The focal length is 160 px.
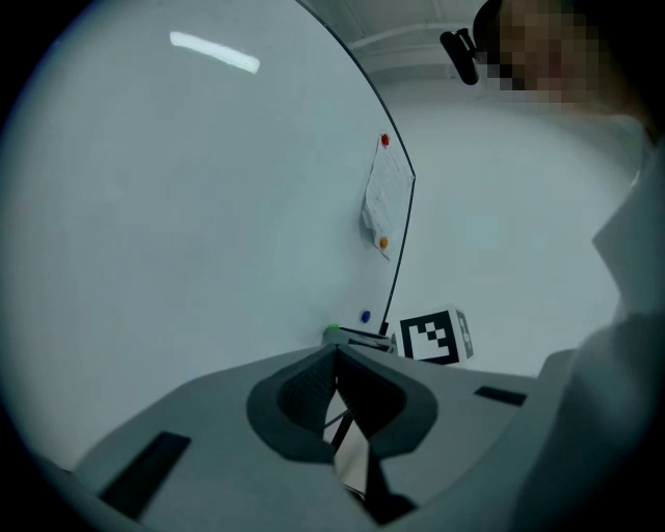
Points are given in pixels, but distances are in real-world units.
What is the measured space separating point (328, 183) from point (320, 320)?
21.2 cm

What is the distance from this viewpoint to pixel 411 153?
2.522ft

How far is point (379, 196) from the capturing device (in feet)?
1.092

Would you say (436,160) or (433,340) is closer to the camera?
(433,340)

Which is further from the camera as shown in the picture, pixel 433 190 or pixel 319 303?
pixel 433 190

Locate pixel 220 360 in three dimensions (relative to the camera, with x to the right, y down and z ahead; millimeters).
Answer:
(-119, 100, 130)

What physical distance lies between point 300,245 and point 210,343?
0.149m

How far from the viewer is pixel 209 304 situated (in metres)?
0.121

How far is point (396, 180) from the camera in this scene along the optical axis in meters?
0.396

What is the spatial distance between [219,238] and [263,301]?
82 mm

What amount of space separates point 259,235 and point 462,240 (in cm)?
76.1

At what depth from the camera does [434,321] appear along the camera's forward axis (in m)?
0.138

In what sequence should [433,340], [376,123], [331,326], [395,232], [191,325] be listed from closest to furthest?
[191,325] → [433,340] → [331,326] → [376,123] → [395,232]

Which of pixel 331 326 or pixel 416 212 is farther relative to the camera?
pixel 416 212

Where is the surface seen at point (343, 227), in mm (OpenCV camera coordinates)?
(17, -64, 252)

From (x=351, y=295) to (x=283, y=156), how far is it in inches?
10.06

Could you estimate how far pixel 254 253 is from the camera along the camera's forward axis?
150 mm

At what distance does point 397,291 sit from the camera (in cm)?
61.5

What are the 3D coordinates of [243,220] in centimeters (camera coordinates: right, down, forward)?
(-8.7, -4.4, 13.7)

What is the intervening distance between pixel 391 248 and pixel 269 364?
16.15 inches

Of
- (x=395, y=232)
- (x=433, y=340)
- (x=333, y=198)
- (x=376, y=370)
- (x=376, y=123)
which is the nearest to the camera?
(x=376, y=370)

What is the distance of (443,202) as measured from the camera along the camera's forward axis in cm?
63.3

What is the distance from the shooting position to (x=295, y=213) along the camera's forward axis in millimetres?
181
